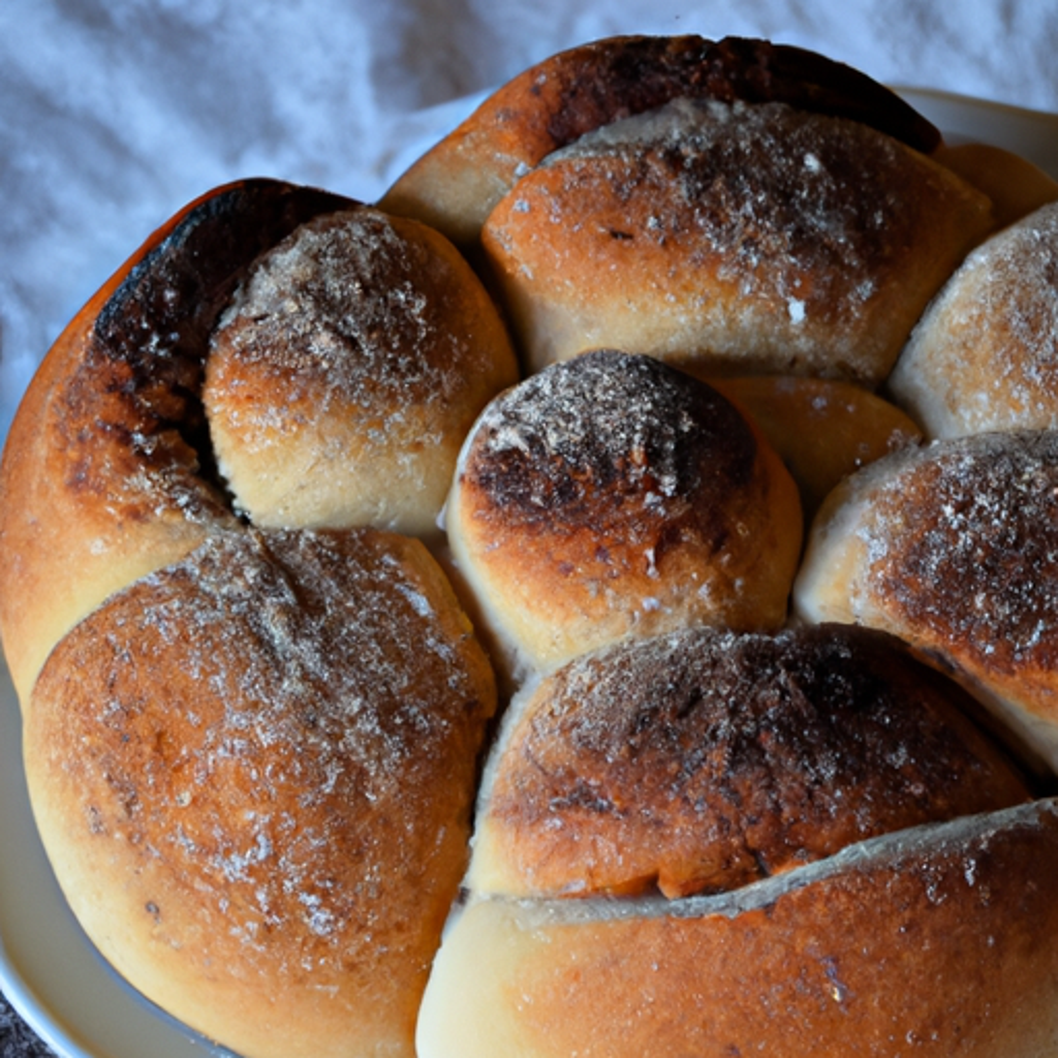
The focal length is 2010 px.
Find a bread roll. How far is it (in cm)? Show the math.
Location: (724, 763)
Edge pixels: (480, 804), (972, 726)
Apparent size = sqrt((972 - 480)^2 + (804 - 726)^2) = 498 px
Physical size ≈ 8.0 cm
Depth = focal length * physical size / apparent size = 2010 * 8.0 / 498 = 32.3 cm
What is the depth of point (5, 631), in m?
0.385
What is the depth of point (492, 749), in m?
0.351
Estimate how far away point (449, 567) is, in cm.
36.5
